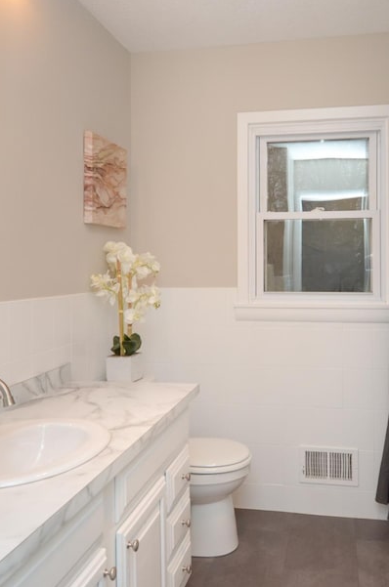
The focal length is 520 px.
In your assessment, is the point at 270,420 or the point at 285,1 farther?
the point at 270,420

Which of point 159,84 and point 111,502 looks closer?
point 111,502

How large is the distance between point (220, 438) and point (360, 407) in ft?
2.48

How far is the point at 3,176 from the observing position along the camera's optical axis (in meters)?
1.86

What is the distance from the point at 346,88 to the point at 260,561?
7.67 feet

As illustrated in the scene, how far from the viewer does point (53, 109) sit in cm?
216

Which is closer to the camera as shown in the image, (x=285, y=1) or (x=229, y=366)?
(x=285, y=1)

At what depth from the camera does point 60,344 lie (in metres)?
2.23

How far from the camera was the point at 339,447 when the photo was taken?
8.92 ft

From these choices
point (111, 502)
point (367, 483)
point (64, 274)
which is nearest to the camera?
point (111, 502)

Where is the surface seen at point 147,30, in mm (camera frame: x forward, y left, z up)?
(2651, 244, 1365)

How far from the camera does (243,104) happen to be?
2788 mm

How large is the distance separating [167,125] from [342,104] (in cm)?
97

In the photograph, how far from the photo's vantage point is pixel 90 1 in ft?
7.71

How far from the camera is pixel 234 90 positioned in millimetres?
2799

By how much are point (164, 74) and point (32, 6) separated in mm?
1011

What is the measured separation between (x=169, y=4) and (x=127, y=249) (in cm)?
116

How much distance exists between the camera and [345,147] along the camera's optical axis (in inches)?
108

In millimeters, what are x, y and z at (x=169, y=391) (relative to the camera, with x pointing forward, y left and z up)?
(2040, 92, -373)

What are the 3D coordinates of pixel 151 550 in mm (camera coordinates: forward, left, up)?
(1669, 130, -791)

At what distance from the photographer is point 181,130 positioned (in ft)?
9.47

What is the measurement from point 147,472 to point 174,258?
1482 mm

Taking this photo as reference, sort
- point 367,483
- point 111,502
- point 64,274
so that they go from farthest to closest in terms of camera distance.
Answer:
point 367,483
point 64,274
point 111,502
